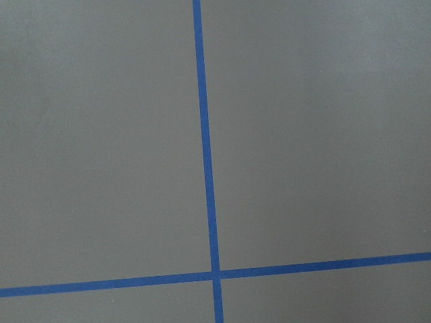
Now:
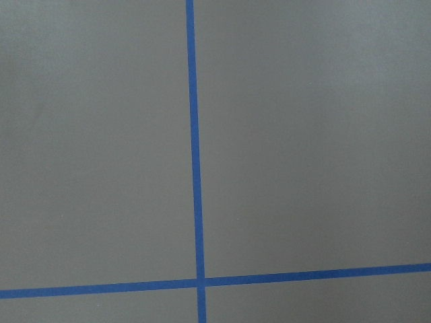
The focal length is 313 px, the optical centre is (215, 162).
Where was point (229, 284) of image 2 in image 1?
[244, 276]
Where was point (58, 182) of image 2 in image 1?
[68, 177]
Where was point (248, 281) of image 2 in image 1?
[263, 273]
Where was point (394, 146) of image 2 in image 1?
[407, 133]
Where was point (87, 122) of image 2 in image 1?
[96, 115]
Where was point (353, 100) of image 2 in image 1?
[365, 87]
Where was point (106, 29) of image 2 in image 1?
[112, 20]
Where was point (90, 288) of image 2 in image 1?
[104, 284]
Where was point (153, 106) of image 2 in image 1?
[162, 98]
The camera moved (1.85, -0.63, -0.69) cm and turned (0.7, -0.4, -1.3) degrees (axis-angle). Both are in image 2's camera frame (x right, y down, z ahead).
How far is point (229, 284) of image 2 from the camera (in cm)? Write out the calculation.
In image 1: (244, 276)
Lens distortion: small
Without the rotation = (244, 276) rotated by (-0.7, 0.4, 1.3) degrees = (244, 281)
Shift in x = 244 − 229 = 15 px
Pixels from centre = 244 − 215 = 29 px
Depth = (focal length × move right − pixels from centre × move ahead) / shift = (313 × 1.85 − 29 × (-0.69)) / 15 = (579.05 − (-20.01)) / 15 = 599.06 / 15 = 39.9 cm
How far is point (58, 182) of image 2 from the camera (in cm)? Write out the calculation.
In image 1: (68, 177)
Lens distortion: small
Without the rotation = (68, 177) rotated by (-0.7, 0.4, 1.3) degrees = (70, 177)
Shift in x = 70 − 58 = 12 px
Pixels from centre = 70 − 215 = -145 px
Depth = (focal length × move right − pixels from centre × move ahead) / shift = (313 × 1.85 − (-145) × (-0.69)) / 12 = (579.05 − 100.05) / 12 = 479 / 12 = 39.9 cm
